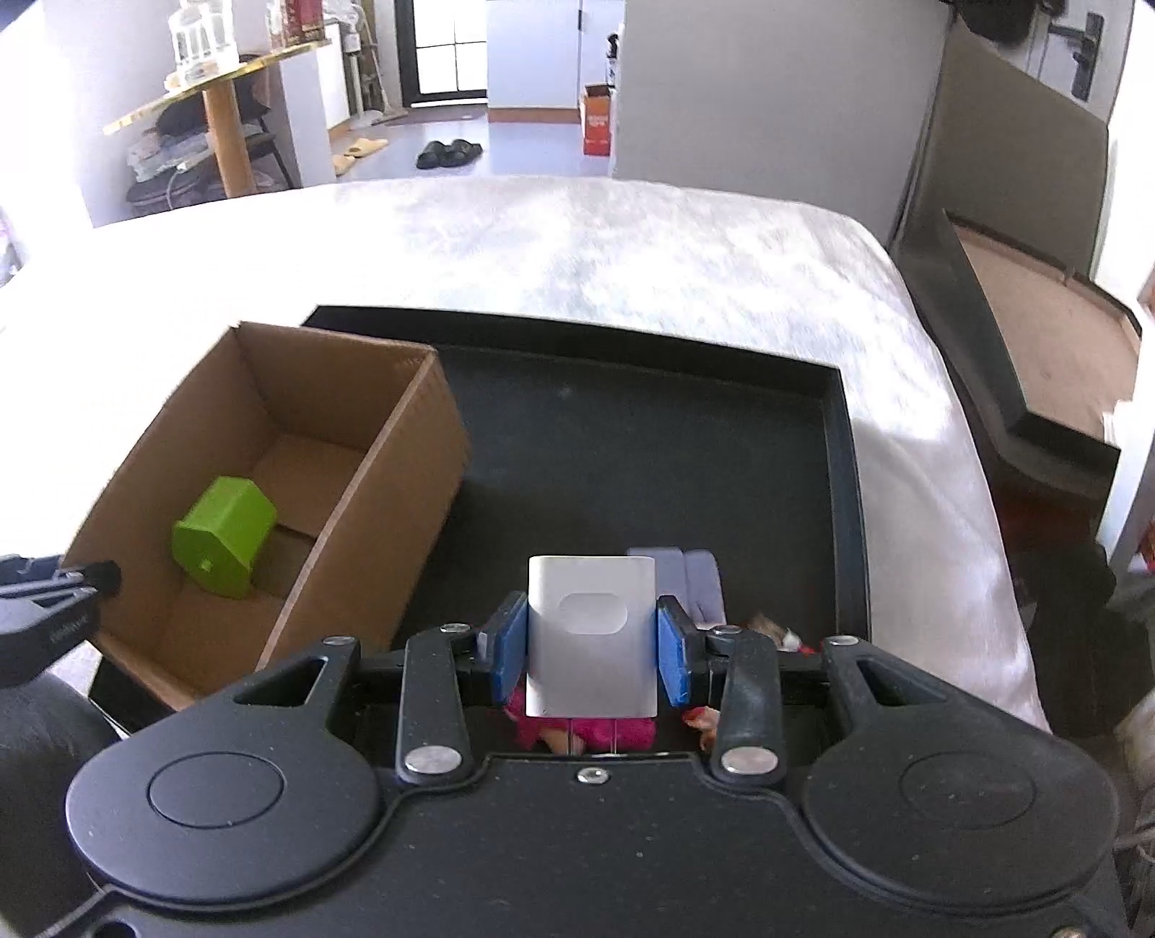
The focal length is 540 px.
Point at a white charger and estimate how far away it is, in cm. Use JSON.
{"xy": [591, 635], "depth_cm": 12.2}
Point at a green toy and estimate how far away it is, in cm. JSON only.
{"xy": [224, 538], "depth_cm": 21.9}
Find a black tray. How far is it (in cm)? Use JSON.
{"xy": [650, 448], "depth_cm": 32.5}
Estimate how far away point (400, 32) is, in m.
2.109
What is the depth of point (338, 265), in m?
0.490
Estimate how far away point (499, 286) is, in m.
0.461
